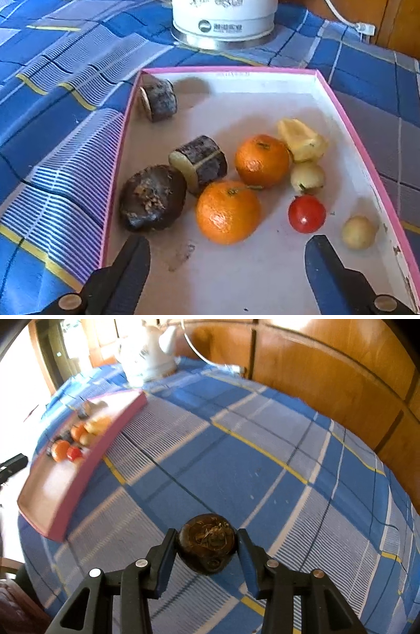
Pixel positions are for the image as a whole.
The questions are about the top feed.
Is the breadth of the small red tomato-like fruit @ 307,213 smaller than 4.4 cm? Yes
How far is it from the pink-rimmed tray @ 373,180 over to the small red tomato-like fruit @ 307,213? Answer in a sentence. It comes to 6.4 cm.
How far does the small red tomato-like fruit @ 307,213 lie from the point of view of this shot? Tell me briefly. Looks like 19.9 cm.
